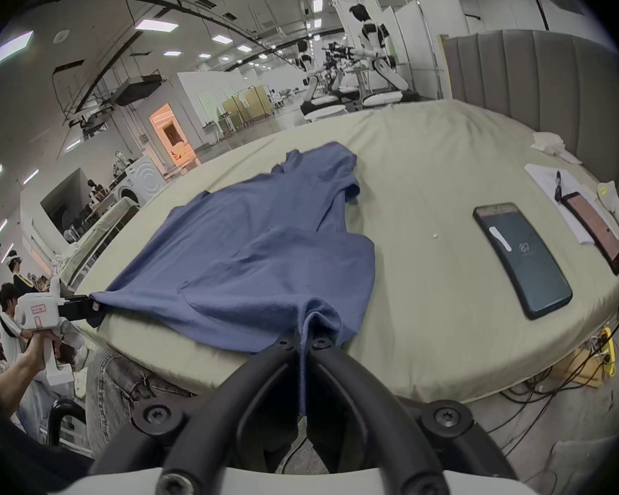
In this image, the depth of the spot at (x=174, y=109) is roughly 4.91 meters.
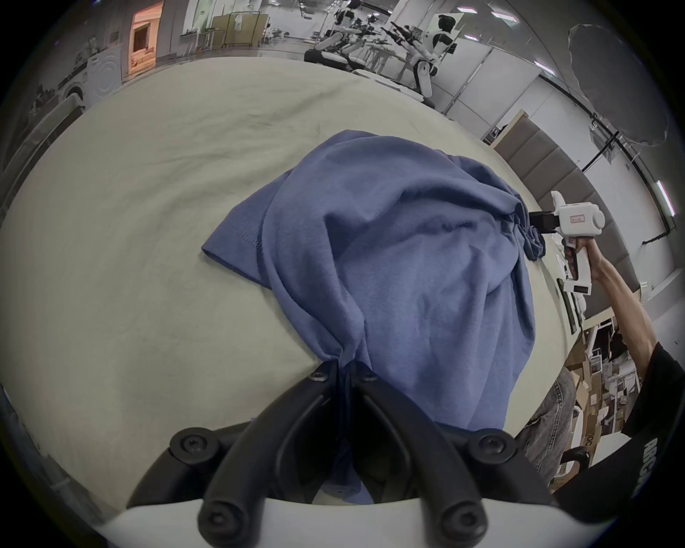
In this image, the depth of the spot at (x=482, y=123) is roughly 1.73 meters.
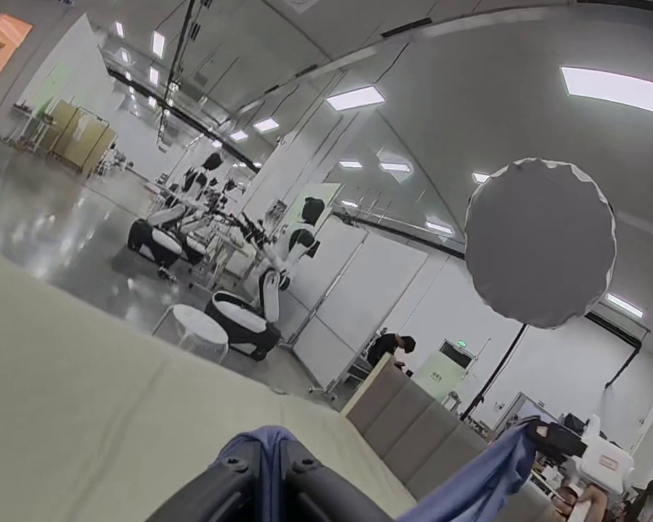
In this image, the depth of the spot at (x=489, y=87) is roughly 4.08 meters.
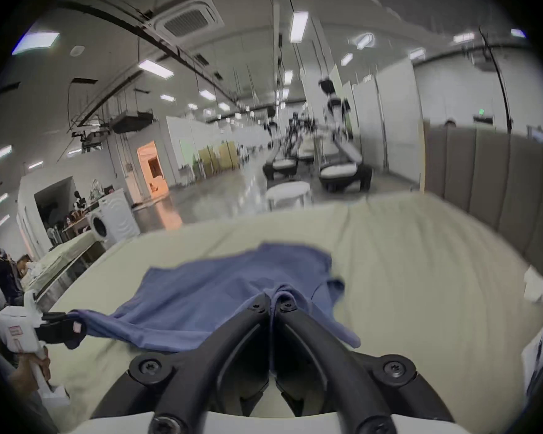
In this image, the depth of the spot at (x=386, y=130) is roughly 2.22 meters.
